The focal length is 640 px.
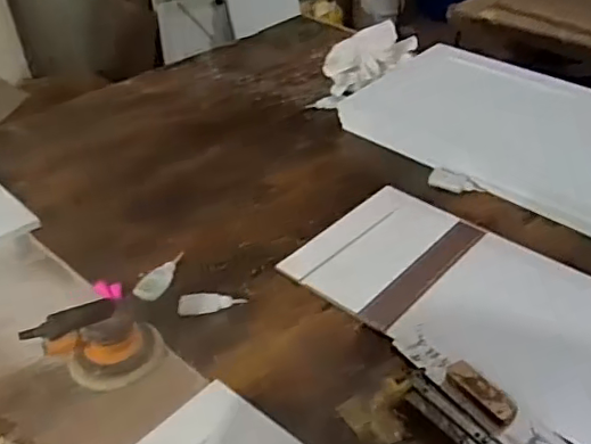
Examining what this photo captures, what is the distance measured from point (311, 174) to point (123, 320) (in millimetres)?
748

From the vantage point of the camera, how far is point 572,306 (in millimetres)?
1048

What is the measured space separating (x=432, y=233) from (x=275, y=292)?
0.325 meters

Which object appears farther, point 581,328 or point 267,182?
point 267,182

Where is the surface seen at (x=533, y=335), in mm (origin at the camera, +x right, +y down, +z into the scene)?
(412, 196, 1090)

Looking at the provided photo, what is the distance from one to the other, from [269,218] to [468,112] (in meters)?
0.524

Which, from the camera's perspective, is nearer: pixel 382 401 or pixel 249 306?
pixel 382 401

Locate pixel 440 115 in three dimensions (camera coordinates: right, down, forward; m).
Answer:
(0.343, -0.252, 1.508)

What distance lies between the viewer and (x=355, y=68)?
160.1cm

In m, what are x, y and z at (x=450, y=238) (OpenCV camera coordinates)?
(0.275, 0.029, 1.125)

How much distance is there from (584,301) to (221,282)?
0.593 meters

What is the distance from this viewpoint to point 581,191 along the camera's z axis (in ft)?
4.098

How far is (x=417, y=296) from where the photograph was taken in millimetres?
1145

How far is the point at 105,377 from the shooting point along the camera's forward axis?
859mm

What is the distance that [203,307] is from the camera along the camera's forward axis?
976 millimetres

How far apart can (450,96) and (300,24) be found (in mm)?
608

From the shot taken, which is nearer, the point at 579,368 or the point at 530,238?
the point at 579,368

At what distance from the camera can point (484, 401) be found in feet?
2.585

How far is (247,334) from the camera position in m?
0.958

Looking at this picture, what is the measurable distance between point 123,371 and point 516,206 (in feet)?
2.480

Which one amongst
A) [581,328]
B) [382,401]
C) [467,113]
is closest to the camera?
[382,401]

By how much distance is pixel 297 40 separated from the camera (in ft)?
5.949

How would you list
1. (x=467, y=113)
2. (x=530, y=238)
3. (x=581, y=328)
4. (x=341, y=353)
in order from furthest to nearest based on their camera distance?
(x=467, y=113) → (x=530, y=238) → (x=581, y=328) → (x=341, y=353)
